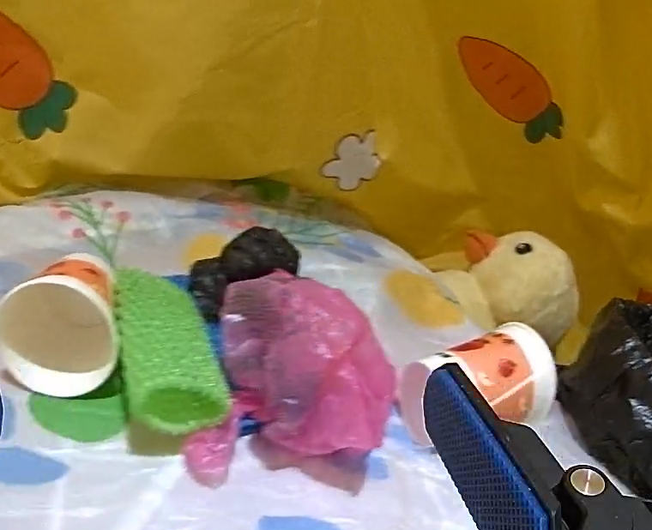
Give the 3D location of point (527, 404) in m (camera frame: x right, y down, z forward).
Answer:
(0.126, 0.084, 0.296)

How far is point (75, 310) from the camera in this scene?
255mm

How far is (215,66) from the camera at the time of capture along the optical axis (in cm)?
40.2

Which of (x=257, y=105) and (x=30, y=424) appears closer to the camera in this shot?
(x=30, y=424)

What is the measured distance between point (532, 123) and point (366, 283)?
0.326m

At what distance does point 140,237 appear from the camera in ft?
1.439

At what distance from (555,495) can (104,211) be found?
1.441 feet

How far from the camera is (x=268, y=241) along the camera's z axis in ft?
1.218

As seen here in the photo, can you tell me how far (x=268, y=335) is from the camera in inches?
9.97

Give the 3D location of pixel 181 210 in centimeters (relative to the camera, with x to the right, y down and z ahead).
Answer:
(-13.5, -5.1, 47.7)

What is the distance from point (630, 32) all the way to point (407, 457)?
502 millimetres

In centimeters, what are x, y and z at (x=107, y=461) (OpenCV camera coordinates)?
(-10.5, 10.2, 23.3)

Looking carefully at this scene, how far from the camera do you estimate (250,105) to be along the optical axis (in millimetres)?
432

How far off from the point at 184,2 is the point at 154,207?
0.191m

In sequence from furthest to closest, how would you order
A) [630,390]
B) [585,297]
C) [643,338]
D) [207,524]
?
[585,297]
[643,338]
[630,390]
[207,524]

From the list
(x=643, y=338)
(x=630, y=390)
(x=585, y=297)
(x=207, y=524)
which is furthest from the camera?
(x=585, y=297)

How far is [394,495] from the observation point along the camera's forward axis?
0.263 meters

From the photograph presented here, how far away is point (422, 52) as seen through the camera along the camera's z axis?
55.2 centimetres

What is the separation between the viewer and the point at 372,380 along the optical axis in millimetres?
261

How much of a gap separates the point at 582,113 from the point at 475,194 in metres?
0.184

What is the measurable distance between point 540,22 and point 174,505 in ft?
1.799

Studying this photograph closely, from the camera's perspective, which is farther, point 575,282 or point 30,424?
point 575,282

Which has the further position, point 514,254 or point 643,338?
point 514,254
